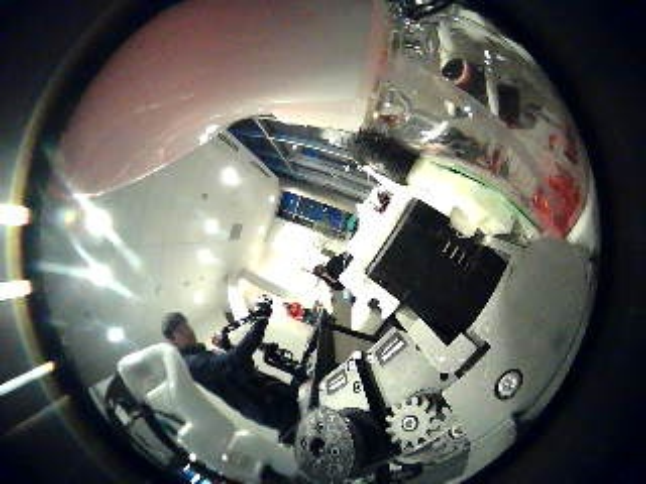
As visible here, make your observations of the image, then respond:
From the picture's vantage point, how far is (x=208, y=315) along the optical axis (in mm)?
4345

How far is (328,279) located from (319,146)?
301.5 centimetres

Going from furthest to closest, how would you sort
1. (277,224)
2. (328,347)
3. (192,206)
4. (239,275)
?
(277,224)
(239,275)
(192,206)
(328,347)

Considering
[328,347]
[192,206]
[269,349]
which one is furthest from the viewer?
[192,206]

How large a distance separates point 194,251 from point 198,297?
1645mm

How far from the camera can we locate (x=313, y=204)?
6.957 m

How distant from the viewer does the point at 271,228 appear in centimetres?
696.9

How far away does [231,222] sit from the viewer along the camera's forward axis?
4470 mm

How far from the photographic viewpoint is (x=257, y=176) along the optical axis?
4922 millimetres

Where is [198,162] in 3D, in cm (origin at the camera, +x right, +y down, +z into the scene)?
(-282.8, -174.4, 264.2)

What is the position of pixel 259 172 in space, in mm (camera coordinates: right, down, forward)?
(-2240, -2349, 4943)

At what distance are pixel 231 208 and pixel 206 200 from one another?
99.1 centimetres

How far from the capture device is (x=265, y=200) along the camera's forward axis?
19.378 ft

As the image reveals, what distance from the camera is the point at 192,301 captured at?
3552 millimetres

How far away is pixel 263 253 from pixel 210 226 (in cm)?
319.0

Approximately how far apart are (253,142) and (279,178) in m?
2.199

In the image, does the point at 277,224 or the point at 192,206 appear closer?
the point at 192,206

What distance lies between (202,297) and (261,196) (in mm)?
4185

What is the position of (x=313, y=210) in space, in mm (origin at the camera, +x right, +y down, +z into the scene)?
(-394, -1278, 6990)

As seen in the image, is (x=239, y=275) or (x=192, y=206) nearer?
(x=192, y=206)

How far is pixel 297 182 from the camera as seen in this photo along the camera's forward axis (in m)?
6.133

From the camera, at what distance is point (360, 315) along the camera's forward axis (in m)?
1.766

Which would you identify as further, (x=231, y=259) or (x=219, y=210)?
(x=231, y=259)
